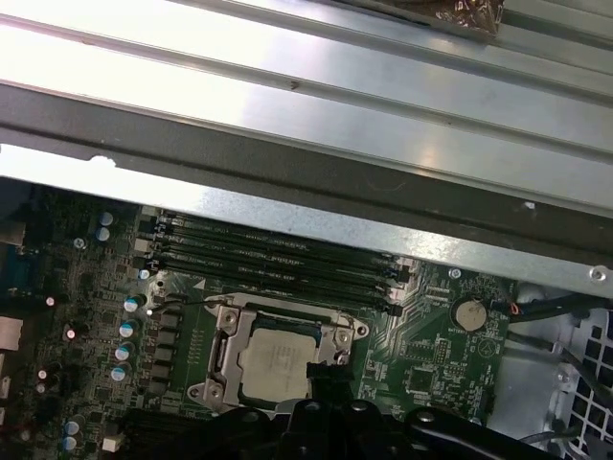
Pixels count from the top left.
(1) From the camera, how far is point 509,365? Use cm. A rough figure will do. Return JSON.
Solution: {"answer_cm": 27}
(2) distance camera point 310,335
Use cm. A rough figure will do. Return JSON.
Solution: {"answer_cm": 23}
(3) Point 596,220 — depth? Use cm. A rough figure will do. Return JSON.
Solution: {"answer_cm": 9}
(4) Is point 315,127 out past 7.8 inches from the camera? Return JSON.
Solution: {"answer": true}
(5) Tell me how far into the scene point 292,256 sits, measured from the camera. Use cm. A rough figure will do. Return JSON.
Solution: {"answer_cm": 23}
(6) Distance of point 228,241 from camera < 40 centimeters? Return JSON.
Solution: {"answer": true}
